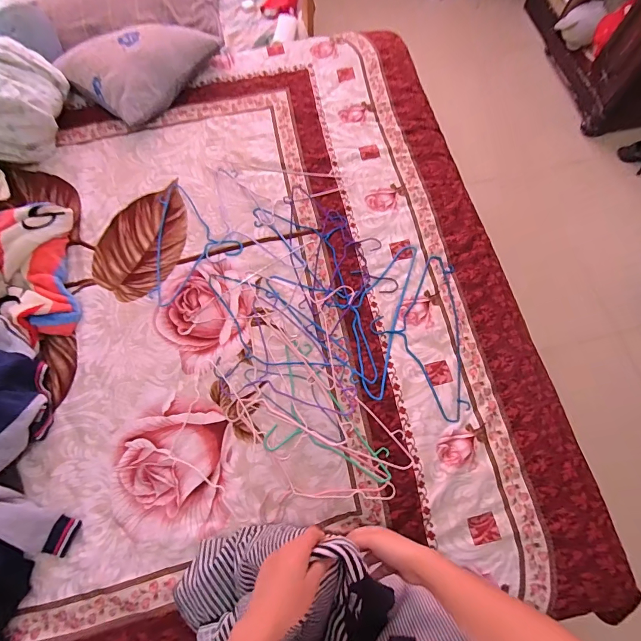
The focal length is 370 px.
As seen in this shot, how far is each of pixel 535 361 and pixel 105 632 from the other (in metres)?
1.133

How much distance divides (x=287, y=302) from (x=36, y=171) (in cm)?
86.6

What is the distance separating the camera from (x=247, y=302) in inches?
38.58

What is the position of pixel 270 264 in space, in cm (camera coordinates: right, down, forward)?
(-13.7, -15.3, 101.9)

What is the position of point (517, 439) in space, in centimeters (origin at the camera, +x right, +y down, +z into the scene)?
(45.6, 27.6, 85.6)

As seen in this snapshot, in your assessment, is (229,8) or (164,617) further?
(229,8)

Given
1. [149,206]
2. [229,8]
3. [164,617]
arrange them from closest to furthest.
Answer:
1. [164,617]
2. [149,206]
3. [229,8]

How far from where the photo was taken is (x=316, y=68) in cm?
127.9

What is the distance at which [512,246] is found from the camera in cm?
182.1

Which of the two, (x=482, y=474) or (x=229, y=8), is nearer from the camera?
(x=482, y=474)

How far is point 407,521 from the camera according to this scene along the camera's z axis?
0.818 m

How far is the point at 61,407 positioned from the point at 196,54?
113.8cm

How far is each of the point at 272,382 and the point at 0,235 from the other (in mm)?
773

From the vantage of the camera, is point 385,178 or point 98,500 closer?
point 98,500

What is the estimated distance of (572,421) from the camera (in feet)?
5.552

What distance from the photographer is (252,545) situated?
705 mm

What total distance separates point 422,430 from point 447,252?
19.18 inches

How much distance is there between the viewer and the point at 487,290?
0.988 m

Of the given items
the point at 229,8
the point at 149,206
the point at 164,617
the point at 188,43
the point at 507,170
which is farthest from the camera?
the point at 507,170

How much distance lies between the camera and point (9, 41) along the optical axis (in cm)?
105.7

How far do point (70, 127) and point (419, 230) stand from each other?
1134 millimetres

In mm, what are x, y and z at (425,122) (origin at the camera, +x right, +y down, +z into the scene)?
(337, -636, 1190)

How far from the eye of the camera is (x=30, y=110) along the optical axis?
41.09 inches
